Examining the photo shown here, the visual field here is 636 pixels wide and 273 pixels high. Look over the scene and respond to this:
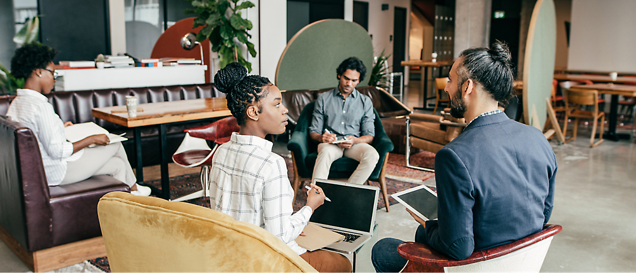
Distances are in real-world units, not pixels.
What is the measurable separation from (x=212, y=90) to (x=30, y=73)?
248 cm

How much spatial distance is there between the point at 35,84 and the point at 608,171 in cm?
527

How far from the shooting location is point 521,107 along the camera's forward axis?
519 cm

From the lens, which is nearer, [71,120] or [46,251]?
[46,251]

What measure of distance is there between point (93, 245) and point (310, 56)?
3914mm

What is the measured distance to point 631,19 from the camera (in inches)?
348

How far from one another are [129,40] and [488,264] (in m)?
8.96

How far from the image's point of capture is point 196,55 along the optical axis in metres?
7.30

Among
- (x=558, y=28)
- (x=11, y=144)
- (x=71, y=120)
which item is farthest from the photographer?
(x=558, y=28)

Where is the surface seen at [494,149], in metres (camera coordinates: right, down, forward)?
(0.50, 0.04, 1.27)

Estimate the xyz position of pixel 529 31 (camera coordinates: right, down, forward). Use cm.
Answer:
(231, -115, 495)

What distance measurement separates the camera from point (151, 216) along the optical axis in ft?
3.07

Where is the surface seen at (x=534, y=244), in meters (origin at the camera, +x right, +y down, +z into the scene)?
(0.62, 0.31, 1.30)

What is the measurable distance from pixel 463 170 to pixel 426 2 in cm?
1530

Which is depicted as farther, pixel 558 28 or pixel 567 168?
pixel 558 28

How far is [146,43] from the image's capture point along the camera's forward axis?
9.16 metres

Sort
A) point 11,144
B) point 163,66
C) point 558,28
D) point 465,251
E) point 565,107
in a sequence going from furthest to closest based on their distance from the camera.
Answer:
point 558,28
point 565,107
point 163,66
point 11,144
point 465,251

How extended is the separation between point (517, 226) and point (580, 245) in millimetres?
2023

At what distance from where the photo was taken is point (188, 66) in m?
5.38

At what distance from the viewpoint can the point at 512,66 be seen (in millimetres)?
1403

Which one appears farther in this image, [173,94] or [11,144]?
[173,94]

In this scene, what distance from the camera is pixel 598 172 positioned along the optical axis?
475 cm

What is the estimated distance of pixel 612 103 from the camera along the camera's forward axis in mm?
6488
